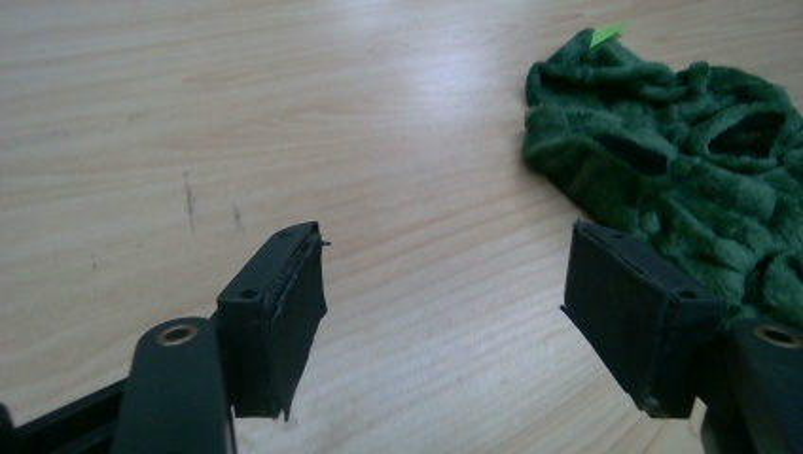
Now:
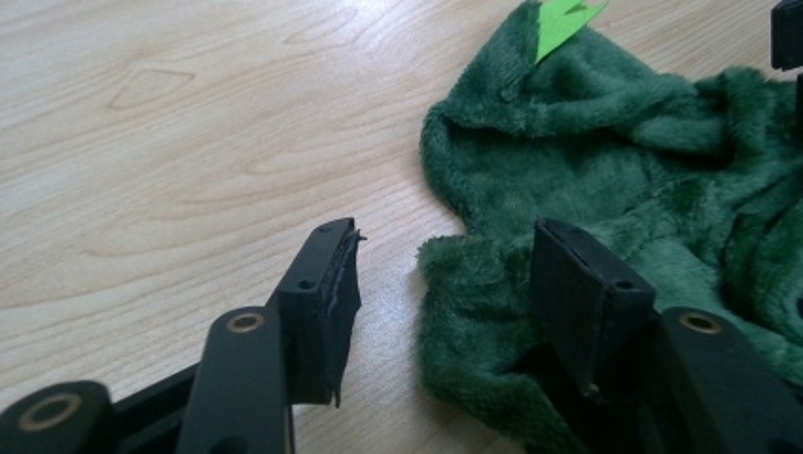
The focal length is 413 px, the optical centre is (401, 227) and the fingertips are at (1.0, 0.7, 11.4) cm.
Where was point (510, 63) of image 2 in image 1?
[576, 49]
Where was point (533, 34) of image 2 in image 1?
[588, 37]
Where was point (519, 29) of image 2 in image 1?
[582, 36]
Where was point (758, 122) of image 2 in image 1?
[703, 82]
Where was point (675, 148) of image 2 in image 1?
[662, 99]
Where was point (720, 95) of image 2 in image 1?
[686, 76]
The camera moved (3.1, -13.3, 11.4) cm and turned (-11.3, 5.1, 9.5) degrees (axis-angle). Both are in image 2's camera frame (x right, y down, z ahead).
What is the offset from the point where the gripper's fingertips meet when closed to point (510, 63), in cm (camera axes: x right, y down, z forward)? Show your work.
In image 1: (576, 49)
Lens distortion: small
Corrected for the turn = (576, 49) rotated by (11.3, -5.1, -9.5) degrees = (511, -77)
Disparity in y = -77 - 63 = -140 px
Pixels from centre = -77 - 227 = -304 px
Depth = (focal length * move down - pixels from centre * move ahead) / disparity = (413 * (-13.3) - (-304) * 11.4) / (-140) = (-5492.9 - (-3465.6)) / (-140) = -2027.3 / (-140) = 14.5 cm
Right of the camera = (x - centre x) * depth / focal length = (510 - 401) * 14.5 / 413 = 3.8 cm
Down from the camera = (y - centre y) * depth / focal length = (63 - 227) * 14.5 / 413 = -5.8 cm
From the fingertips = (right, down, depth) - fingertips = (3.8, -5.8, 14.5) - (1.0, 0.7, 11.4) = (2.8, -6.5, 3.1) cm
Between the fingers? no
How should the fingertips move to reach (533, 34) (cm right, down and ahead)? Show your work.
In image 1: (588, 37)
Lens distortion: small
Corrected for the turn = (588, 37) rotated by (11.3, -5.1, -9.5) degrees = (522, -93)
Disparity in y = -93 - 34 = -127 px
Pixels from centre = -93 - 227 = -320 px
Depth = (focal length * move down - pixels from centre * move ahead) / disparity = (413 * (-13.3) - (-320) * 11.4) / (-127) = (-5492.9 - (-3648)) / (-127) = -1844.9 / (-127) = 14.5 cm
Right of the camera = (x - centre x) * depth / focal length = (533 - 401) * 14.5 / 413 = 4.6 cm
Down from the camera = (y - centre y) * depth / focal length = (34 - 227) * 14.5 / 413 = -6.8 cm
From the fingertips = (right, down, depth) - fingertips = (4.6, -6.8, 14.5) - (1.0, 0.7, 11.4) = (3.6, -7.5, 3.1) cm
Between the fingers? no
